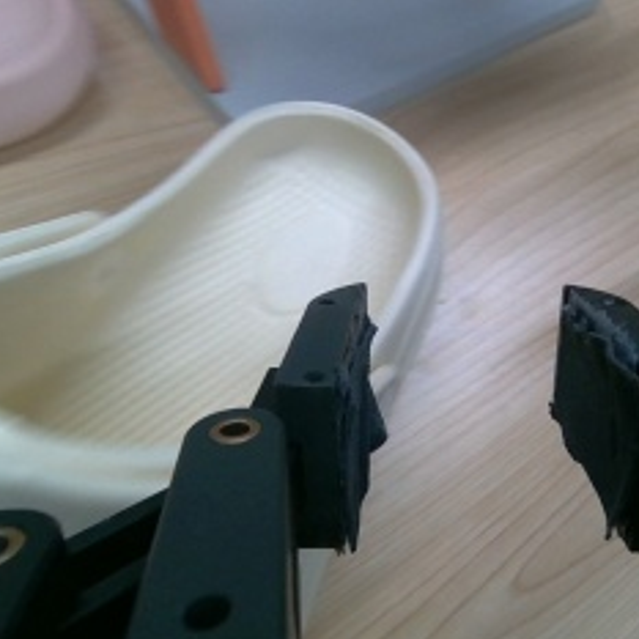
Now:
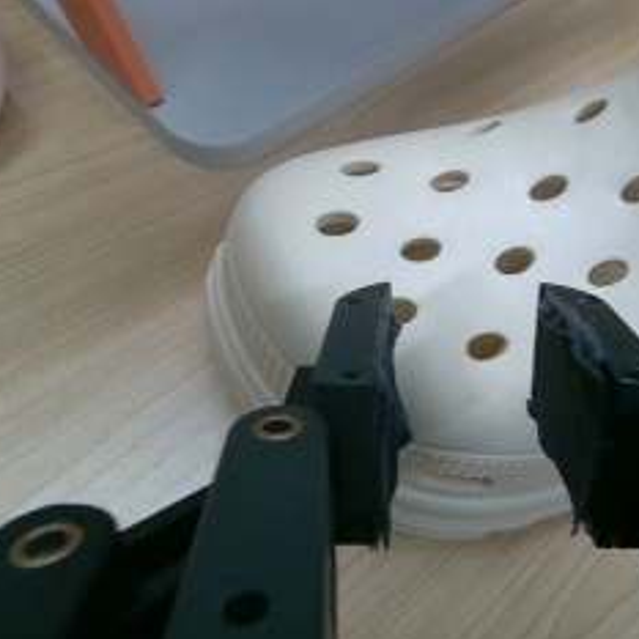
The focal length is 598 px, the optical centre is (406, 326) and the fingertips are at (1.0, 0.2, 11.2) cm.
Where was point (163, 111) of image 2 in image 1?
[224, 97]
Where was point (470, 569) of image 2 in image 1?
[451, 514]
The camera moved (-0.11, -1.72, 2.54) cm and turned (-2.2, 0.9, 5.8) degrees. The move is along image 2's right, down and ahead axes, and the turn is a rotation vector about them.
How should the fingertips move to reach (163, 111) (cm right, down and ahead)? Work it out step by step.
Match in image 1: (224, 97)
Lens distortion: small
Without the rotation = (224, 97) rotated by (2.2, -0.9, -5.8) degrees = (187, 90)
Disparity in x = 187 - 163 = 24 px
Pixels from centre = 187 - 406 = -219 px
Depth = (focal length × move right - pixels from centre × move ahead) / disparity = (598 × (-0.11) - (-219) × 2.54) / 24 = (-65.78 - (-556.26)) / 24 = 490.48 / 24 = 20.4 cm
Right of the camera = (x - centre x) × depth / focal length = (163 - 406) × 20.4 / 598 = -8.3 cm
Down from the camera = (y - centre y) × depth / focal length = (111 - 326) × 20.4 / 598 = -7.3 cm
From the fingertips = (right, down, depth) - fingertips = (-8.3, -7.3, 20.4) - (1.0, 0.2, 11.2) = (-9.3, -7.5, 9.2) cm
Between the fingers? no
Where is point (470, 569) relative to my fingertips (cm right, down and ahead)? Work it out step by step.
Match in image 1: (451, 514)
Lens distortion: small
Without the rotation = (451, 514) rotated by (2.2, -0.9, -5.8) degrees = (459, 484)
Disparity in y = 484 - 569 = -85 px
Pixels from centre = 484 - 326 = 158 px
Depth = (focal length × move down - pixels from centre × move ahead) / disparity = (598 × (-1.72) - 158 × 2.54) / (-85) = (-1028.56 - 401.32) / (-85) = -1429.88 / (-85) = 16.8 cm
Right of the camera = (x - centre x) × depth / focal length = (470 - 406) × 16.8 / 598 = 1.8 cm
Down from the camera = (y - centre y) × depth / focal length = (569 - 326) × 16.8 / 598 = 6.8 cm
From the fingertips = (right, down, depth) - fingertips = (1.8, 6.8, 16.8) - (1.0, 0.2, 11.2) = (0.8, 6.6, 5.6) cm
Between the fingers? no
